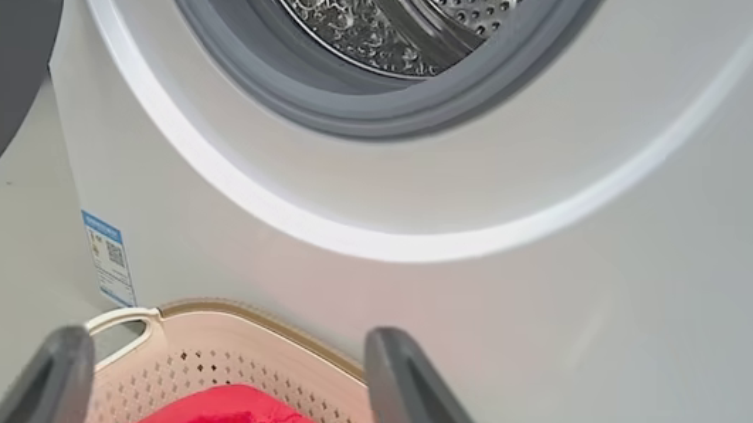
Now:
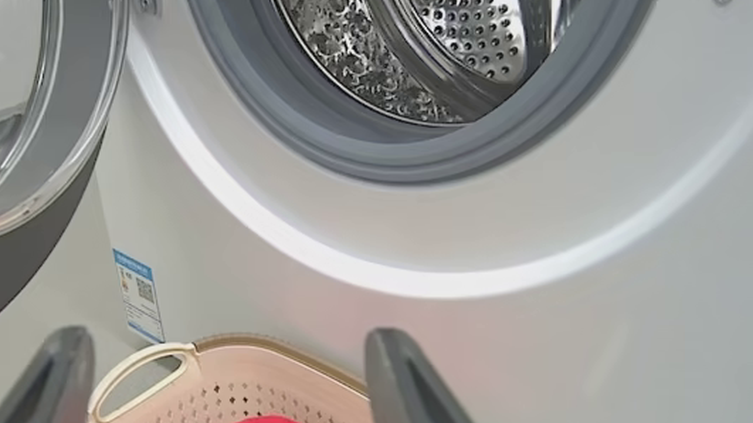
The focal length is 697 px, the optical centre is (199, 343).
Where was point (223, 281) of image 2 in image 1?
[192, 245]
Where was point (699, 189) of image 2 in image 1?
[686, 140]
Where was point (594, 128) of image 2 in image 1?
[576, 75]
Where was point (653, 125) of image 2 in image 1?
[638, 71]
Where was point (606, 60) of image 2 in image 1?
out of view
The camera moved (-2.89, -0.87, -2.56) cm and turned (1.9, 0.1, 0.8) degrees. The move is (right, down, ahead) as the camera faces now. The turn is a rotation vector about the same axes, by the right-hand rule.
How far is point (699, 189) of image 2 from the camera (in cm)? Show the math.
Match in image 1: (686, 140)
Lens distortion: too large to triangulate
Depth by eye ≈ 34.2 cm
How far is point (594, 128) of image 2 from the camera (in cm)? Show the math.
Match in image 1: (576, 75)
Lens distortion: small
Corrected for the turn = (576, 75) rotated by (-1.9, -0.1, -0.8) degrees = (566, 96)
Parallax in y = 96 − 128 = -32 px
Pixels from centre = 96 − 343 = -247 px
Depth = (focal length × move down − pixels from centre × move ahead) ÷ parallax = (697 × (-0.87) − (-247) × (-2.56)) ÷ (-32) = (-606.39 − 632.32) ÷ (-32) = -1238.71 ÷ (-32) = 38.7 cm
